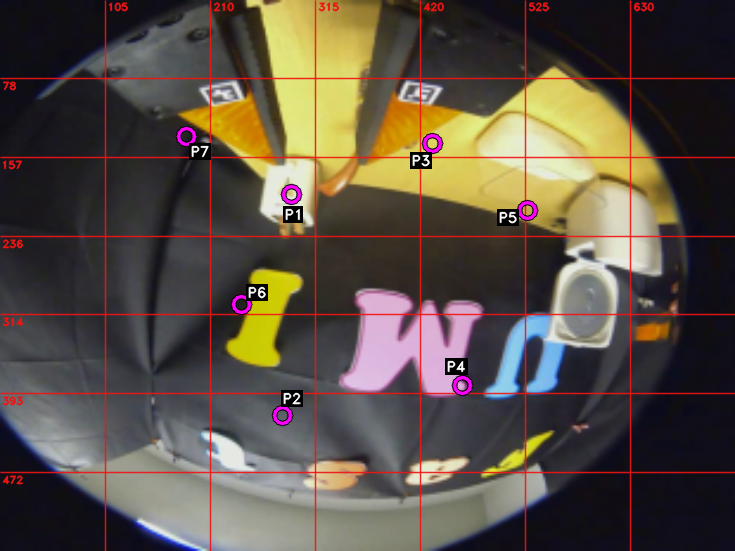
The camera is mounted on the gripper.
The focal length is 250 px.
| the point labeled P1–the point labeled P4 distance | 74.2cm |
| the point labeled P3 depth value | 41.3cm |
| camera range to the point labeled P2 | 59.9cm |
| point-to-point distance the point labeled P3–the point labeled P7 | 72.4cm |
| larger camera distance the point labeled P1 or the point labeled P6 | The point labeled P6 |
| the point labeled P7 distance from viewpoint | 49.5cm |
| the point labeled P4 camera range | 62.0cm |
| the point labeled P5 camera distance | 65.4cm |
